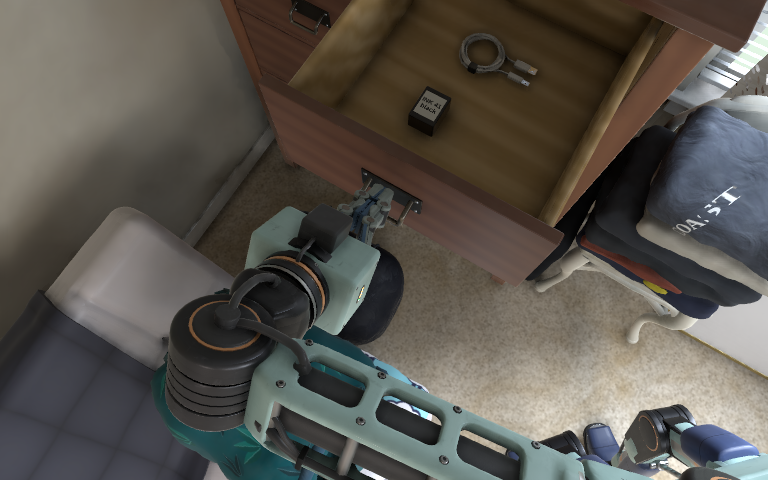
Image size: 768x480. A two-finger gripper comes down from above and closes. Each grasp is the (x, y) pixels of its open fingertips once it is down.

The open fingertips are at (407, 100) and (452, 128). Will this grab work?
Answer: Yes

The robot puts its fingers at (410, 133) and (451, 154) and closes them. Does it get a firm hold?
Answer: No

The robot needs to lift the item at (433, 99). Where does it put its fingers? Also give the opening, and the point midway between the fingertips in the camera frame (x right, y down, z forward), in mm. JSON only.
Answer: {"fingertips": [[410, 105], [448, 125]], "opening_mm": 64, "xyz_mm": [68, -186, 810]}

